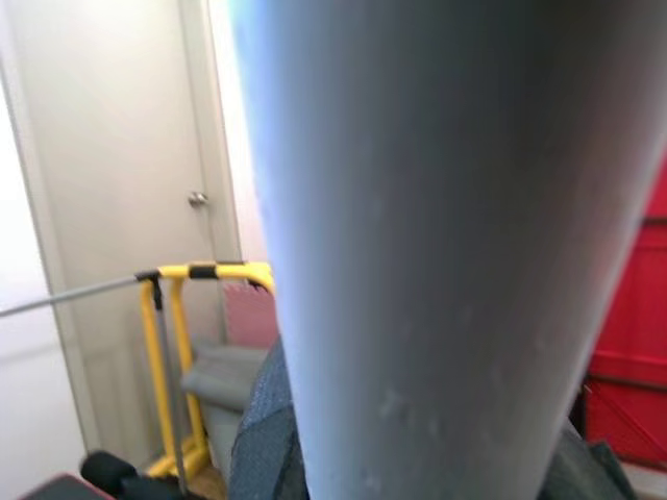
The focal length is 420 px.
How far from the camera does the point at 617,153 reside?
0.061 meters

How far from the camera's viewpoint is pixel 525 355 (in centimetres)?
7.1

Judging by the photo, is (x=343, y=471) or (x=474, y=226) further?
(x=343, y=471)

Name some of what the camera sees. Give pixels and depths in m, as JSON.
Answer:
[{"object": "pole", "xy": [417, 261], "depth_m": 0.065}]

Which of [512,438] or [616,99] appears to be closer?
[616,99]

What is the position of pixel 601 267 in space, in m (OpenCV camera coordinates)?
(0.043, 0.004, 0.069)

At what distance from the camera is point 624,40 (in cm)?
5.6

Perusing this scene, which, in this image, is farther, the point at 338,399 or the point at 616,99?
the point at 338,399

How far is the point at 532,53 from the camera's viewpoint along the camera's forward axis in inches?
2.23

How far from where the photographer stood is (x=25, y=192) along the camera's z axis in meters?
1.078

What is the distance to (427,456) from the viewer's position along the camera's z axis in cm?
7.9

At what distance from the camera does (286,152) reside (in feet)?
0.219

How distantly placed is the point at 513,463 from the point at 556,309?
0.034 m

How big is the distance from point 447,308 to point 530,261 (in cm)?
1.5

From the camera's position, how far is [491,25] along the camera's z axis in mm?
56

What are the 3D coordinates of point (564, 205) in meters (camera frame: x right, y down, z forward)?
(0.034, -0.006, 0.062)
